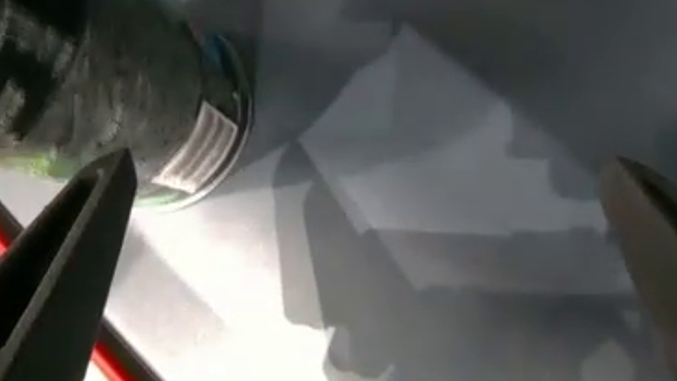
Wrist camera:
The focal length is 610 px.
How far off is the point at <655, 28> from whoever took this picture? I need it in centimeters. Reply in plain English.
In this image, the depth of the point at <655, 28> is roughly 19.2cm.
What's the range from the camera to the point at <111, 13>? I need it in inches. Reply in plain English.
The point at <111, 13> appears at a camera distance of 4.9in.
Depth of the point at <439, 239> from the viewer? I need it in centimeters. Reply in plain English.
Seen from the camera, the point at <439, 239> lies at a depth of 19.1cm.
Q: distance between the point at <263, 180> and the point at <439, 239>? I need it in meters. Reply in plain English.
Going straight from the point at <263, 180> to the point at <439, 239> covers 0.063m.
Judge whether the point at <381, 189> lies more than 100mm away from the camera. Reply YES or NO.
YES
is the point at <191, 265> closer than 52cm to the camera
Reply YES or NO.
YES
